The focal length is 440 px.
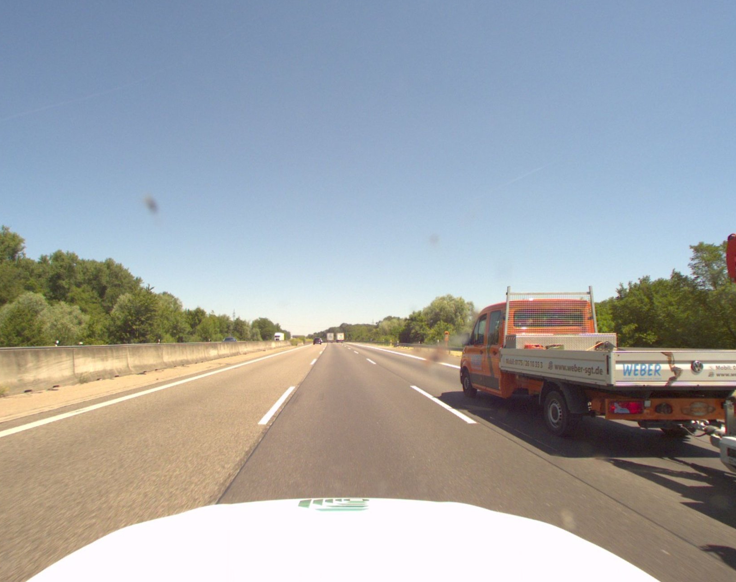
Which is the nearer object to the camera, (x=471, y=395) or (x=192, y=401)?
(x=192, y=401)

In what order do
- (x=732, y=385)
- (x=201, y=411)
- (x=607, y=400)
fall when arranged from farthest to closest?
(x=201, y=411) → (x=607, y=400) → (x=732, y=385)

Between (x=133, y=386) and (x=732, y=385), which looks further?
(x=133, y=386)

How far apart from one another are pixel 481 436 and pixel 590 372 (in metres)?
1.74

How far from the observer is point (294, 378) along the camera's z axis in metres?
15.4

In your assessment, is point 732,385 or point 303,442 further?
point 303,442

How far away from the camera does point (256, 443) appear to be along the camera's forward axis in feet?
19.5

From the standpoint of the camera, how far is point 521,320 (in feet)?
27.3

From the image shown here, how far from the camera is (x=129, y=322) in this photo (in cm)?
6159

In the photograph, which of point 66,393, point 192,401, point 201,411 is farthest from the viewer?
point 66,393

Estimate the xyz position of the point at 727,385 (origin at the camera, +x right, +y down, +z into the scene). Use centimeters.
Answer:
(340, 91, 444)

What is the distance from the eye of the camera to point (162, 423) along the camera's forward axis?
721 cm

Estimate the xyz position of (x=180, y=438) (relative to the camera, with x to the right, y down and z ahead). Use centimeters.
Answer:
(-281, 217, 612)

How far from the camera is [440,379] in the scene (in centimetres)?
1532

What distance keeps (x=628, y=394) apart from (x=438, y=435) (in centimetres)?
251

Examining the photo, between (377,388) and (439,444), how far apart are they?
21.4ft

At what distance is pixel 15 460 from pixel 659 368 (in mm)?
7471

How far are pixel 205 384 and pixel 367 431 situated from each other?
8.45 metres

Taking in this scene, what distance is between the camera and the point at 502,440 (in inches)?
250

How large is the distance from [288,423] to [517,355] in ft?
14.5

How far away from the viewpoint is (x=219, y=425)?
718cm

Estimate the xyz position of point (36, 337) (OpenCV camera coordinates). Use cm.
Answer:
(-3973, 546, 4846)

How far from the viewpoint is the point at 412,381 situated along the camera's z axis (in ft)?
48.0
